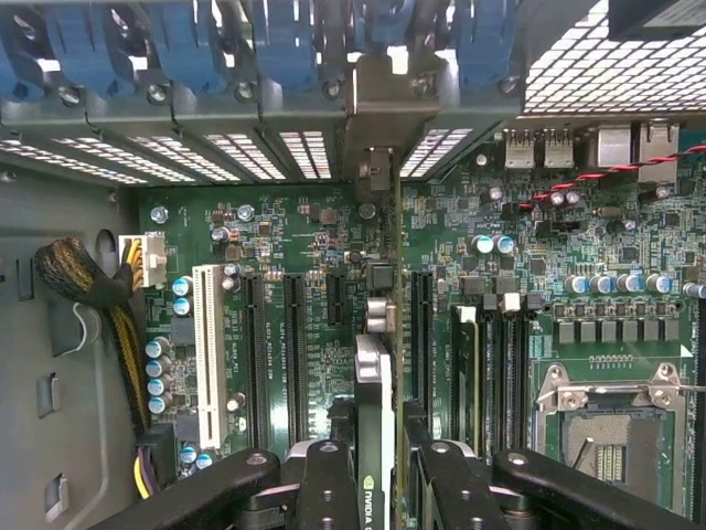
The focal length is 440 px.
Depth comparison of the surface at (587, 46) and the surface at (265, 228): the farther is the surface at (265, 228).
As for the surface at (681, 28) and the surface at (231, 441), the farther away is the surface at (231, 441).
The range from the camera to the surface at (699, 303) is 0.21 metres.
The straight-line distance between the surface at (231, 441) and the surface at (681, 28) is 0.22 metres.
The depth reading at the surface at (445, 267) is 0.21 metres.
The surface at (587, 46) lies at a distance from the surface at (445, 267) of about 0.12 metres.
